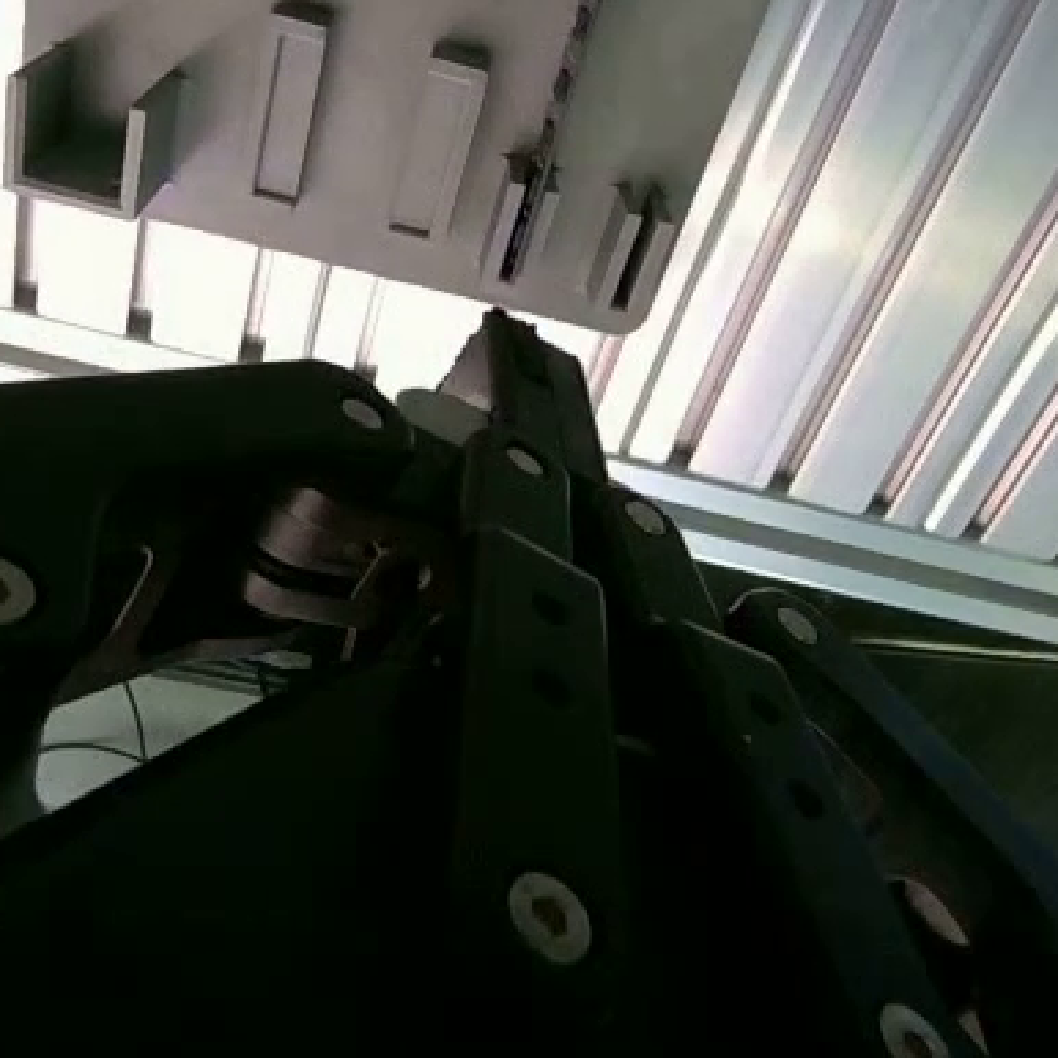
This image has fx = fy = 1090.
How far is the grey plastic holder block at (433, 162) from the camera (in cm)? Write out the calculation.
Real span ~ 5.7 cm
Edges: (415, 235), (464, 46)
Apparent span = sqrt((464 - 415)**2 + (235 - 46)**2) = 195 px
Distance from the camera = focal length * real span / apparent span = 1090 * 5.7 / 195 = 31.9 cm
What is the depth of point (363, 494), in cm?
11.3
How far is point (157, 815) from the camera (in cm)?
6.9
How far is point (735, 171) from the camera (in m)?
0.341
